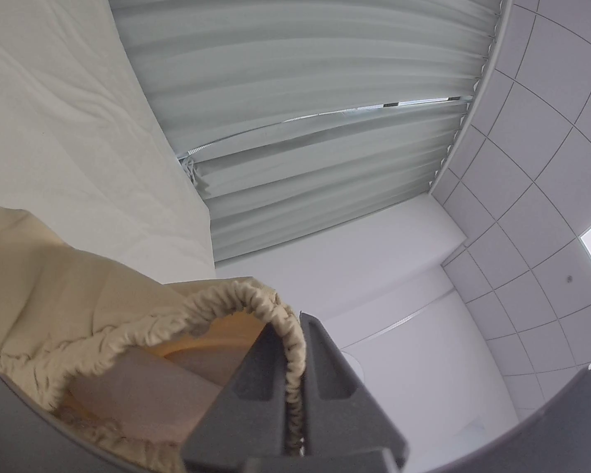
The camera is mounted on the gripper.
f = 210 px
Q: How far is the spot at pixel (380, 319) from me, looking through this camera?
a) 2.5 metres
b) 1.0 metres
c) 0.6 metres
d) 1.6 metres
A: a
Q: Calculate the distance from the spot at pixel (458, 340) to the spot at pixel (380, 319).
a) 0.6 metres
b) 1.2 metres
A: b
Q: Is the spot at pixel (346, 145) more in the foreground than the spot at pixel (458, 340)?
a) No
b) Yes
A: b
Q: What distance is the spot at pixel (467, 242) from the camera at?
a) 1.2 metres
b) 7.2 metres
c) 4.0 metres
d) 2.2 metres
A: d
Q: Next: the spot at pixel (257, 144) or the spot at pixel (430, 338), which is closer to the camera?
a) the spot at pixel (430, 338)
b) the spot at pixel (257, 144)
A: b
Q: Say whether the spot at pixel (189, 152) is located less than 2 metres from the camera that shot this.
a) No
b) Yes
A: b
Q: Calculate the distance from the spot at pixel (346, 145) to the spot at pixel (257, 144).
a) 0.6 metres
b) 2.7 metres
c) 1.3 metres
A: a
